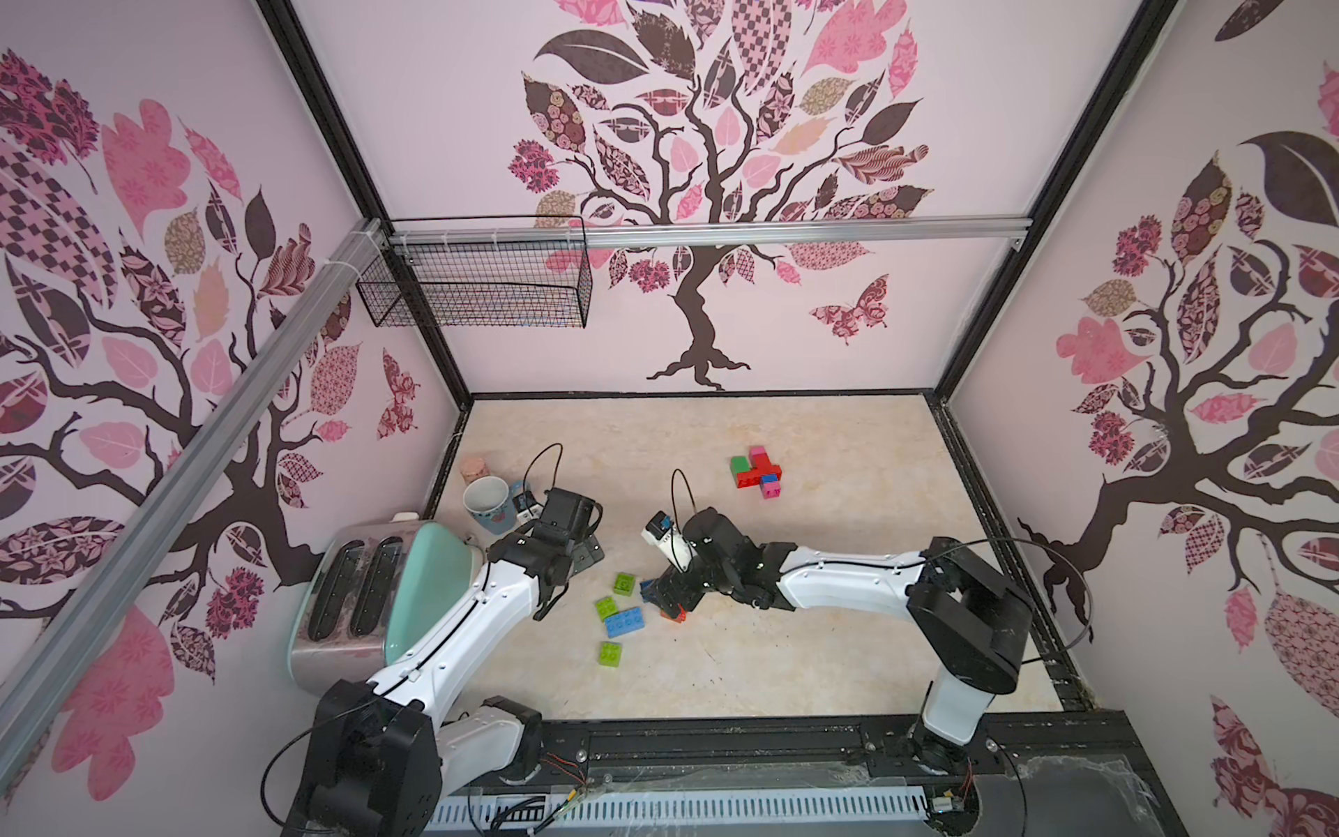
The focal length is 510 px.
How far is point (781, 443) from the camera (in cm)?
114.5
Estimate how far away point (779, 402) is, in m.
1.230
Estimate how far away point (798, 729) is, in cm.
78.4
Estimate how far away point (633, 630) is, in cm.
87.3
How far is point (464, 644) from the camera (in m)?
0.475
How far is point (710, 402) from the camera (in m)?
1.240
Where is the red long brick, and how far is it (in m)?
(745, 479), 1.056 m
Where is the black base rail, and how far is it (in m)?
(619, 752), 0.765 m
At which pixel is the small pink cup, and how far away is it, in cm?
(472, 469), 95.6 cm
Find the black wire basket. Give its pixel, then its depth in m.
(412, 285), 1.000 m
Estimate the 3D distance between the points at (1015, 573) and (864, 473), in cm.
33.2
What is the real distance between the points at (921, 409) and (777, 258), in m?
0.514
